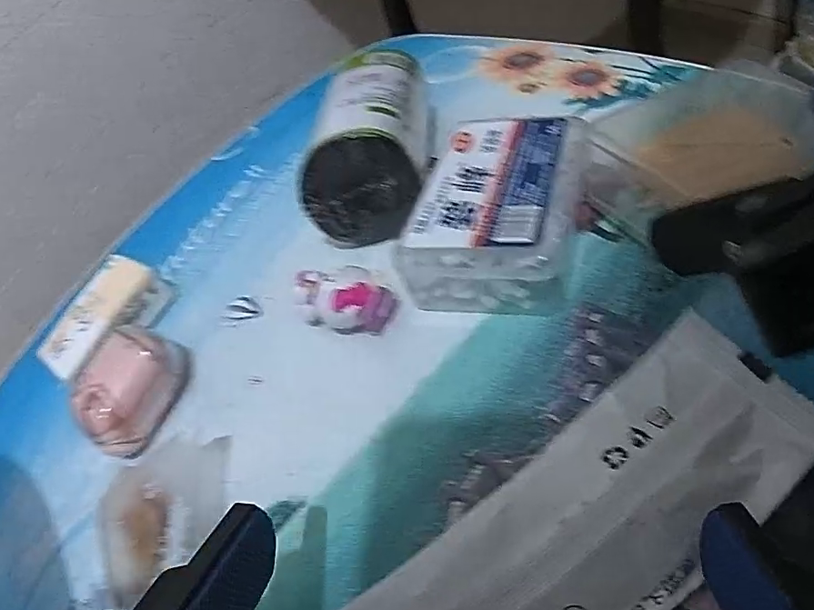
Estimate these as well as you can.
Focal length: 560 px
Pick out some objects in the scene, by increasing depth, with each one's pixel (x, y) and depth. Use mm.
clear plastic box: [491, 226], 163 mm
pink cartoon figurine: [348, 301], 170 mm
dark cylindrical bottle: [363, 170], 183 mm
small white box: [124, 290], 205 mm

